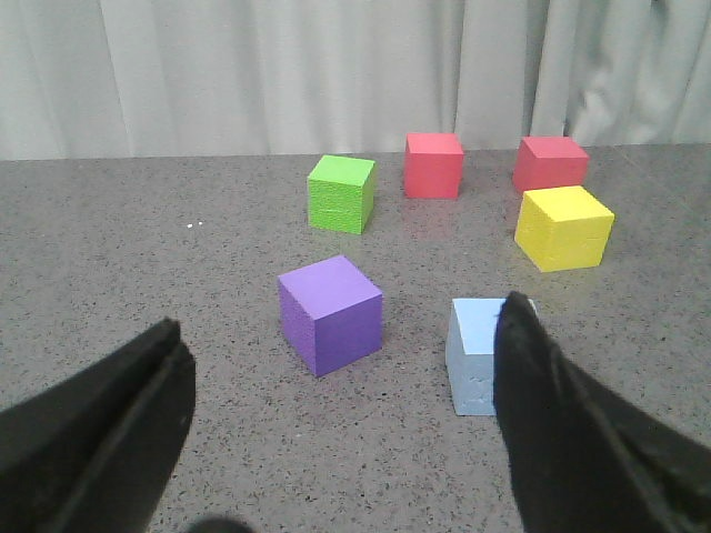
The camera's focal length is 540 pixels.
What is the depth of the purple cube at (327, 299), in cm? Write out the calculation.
Physical span ≈ 8.2 cm
Edge pixels: (315, 264), (350, 362)
Span in the image = sqrt((350 - 315)^2 + (362 - 264)^2) = 104 px
Distance from the camera = focal length * physical span / span in the image = 540 * 8.2 / 104 = 42.6 cm
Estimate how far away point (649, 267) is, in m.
0.54
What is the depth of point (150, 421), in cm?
9.0
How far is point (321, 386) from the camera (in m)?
0.41
